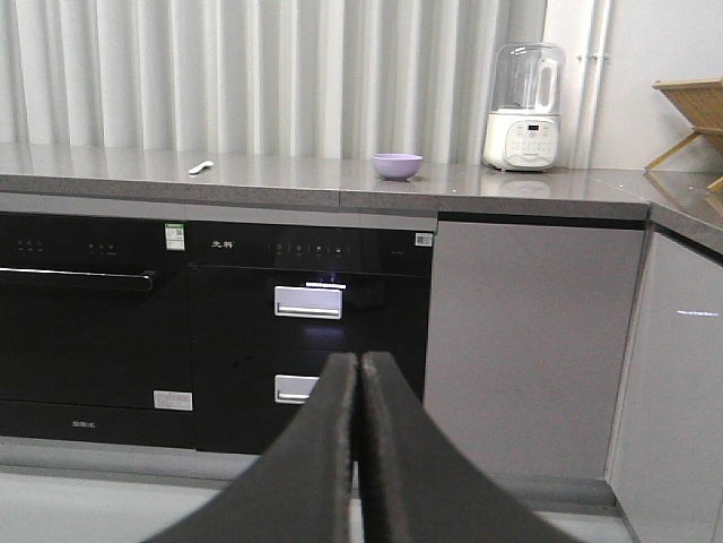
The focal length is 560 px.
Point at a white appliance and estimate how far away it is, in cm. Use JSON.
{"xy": [523, 119], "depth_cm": 158.9}
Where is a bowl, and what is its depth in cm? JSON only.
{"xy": [390, 164], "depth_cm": 137.7}
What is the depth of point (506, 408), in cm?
138.8
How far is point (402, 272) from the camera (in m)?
1.31
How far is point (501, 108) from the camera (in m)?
1.70
